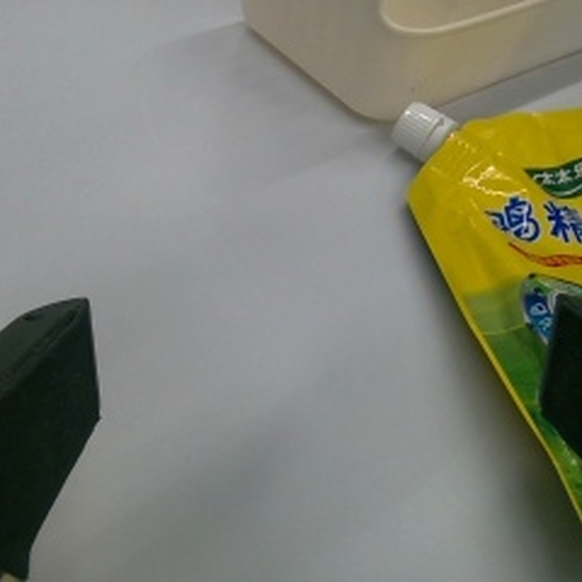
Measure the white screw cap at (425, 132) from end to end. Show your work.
Actual size ~ 1.9 cm
Opposite edges: (403, 116), (440, 144)
Apparent size = sqrt((440 - 403)**2 + (144 - 116)**2) = 46 px
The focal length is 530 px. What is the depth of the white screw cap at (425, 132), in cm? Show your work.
Depth = focal length * actual size / apparent size = 530 * 1.9 / 46 = 21.9 cm
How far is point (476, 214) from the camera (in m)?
0.19
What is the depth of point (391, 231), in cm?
20.8
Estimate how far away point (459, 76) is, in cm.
24.0
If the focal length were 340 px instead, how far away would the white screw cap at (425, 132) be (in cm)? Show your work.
Depth = focal length * actual size / apparent size = 340 * 1.9 / 46 = 14.0 cm
